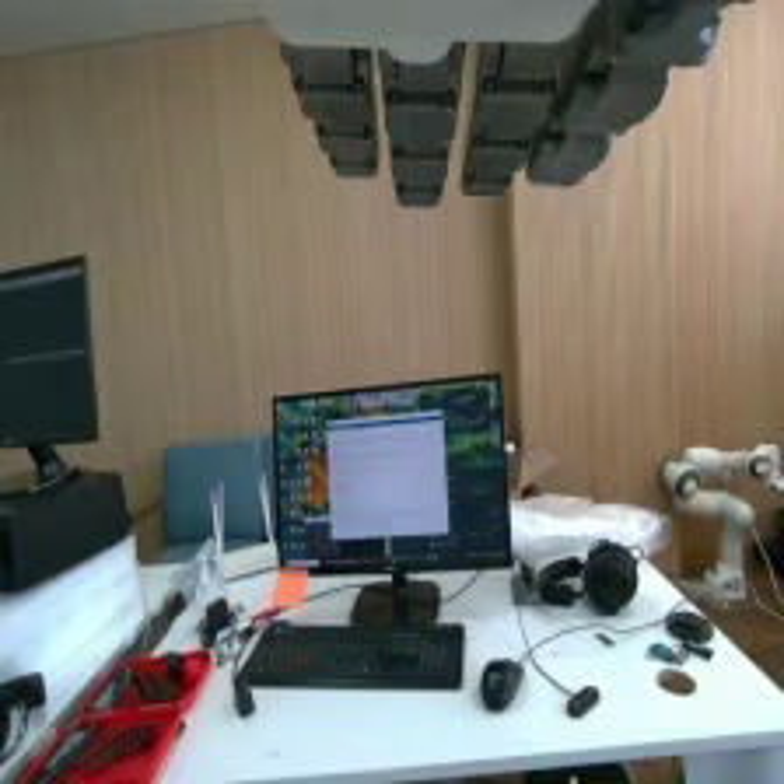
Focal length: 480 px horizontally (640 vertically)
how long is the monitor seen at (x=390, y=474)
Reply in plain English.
It's about 53.8 centimetres long.
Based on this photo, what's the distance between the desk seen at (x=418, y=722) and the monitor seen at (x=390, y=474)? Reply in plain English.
Around 41.5 centimetres, point to point.
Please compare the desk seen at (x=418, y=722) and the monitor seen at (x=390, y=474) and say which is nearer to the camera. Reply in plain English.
the desk
